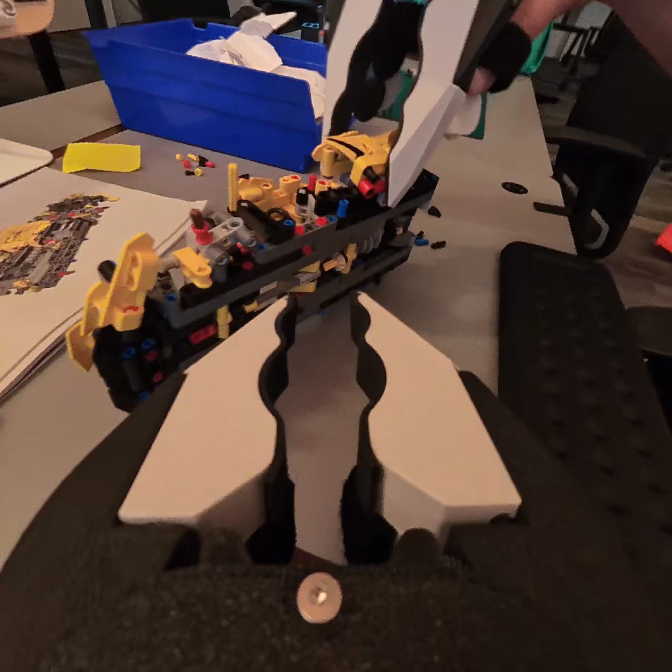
Looking through the camera, point (x=485, y=519) is about 6.4 centimeters away.
For point (x=62, y=384) versus point (x=187, y=197), closer to the camera is point (x=62, y=384).
In this image, the depth of point (x=370, y=351) is roughly 10.6 centimeters.
